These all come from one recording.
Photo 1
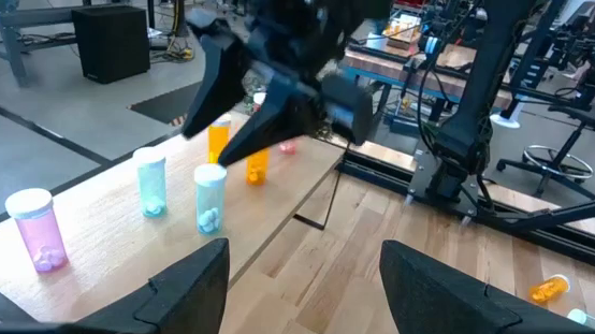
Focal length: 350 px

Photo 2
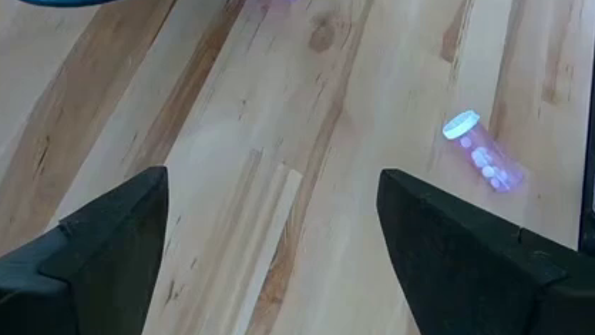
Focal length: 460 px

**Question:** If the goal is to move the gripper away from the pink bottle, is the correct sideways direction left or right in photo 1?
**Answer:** Right.

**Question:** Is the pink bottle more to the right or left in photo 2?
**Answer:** Right.

